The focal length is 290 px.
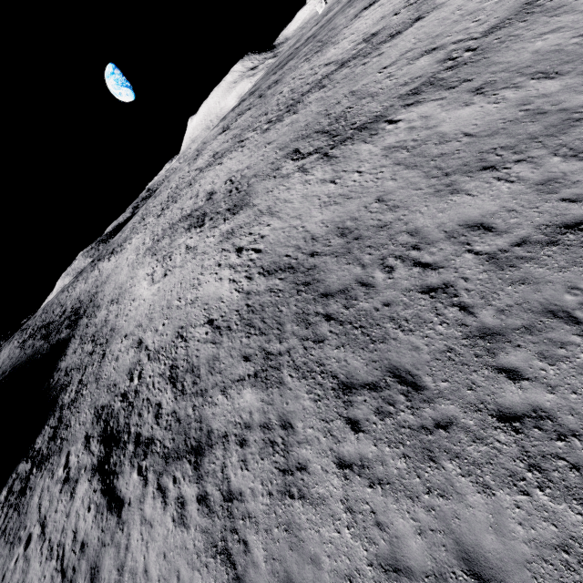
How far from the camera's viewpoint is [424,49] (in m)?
20.3

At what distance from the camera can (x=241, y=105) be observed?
2758 inches

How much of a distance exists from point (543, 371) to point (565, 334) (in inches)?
41.4

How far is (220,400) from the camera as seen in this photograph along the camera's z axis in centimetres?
1214

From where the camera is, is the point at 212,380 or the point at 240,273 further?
the point at 240,273

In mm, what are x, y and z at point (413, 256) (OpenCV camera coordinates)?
(4462, -1287, 10695)

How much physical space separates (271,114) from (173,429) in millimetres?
39306

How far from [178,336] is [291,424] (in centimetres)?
1080

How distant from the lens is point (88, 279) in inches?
2343

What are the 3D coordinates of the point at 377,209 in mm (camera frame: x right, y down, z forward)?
(3975, -3807, 13461)

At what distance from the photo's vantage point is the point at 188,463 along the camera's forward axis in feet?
36.6

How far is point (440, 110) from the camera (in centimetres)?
1512

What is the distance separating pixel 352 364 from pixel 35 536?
57.9ft

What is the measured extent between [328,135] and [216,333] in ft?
55.5

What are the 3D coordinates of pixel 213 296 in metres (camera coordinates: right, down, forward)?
(-4.79, 0.31, 17.92)

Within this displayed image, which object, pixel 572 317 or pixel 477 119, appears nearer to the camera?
pixel 572 317

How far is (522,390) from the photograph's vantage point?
21.8 ft

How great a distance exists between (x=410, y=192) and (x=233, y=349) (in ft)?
34.9

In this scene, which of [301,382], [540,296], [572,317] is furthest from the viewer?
[301,382]

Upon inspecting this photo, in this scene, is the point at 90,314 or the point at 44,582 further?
the point at 90,314

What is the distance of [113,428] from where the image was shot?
630 inches

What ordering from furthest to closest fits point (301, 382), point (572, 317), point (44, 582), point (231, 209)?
1. point (231, 209)
2. point (44, 582)
3. point (301, 382)
4. point (572, 317)

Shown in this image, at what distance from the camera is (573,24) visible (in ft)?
42.5
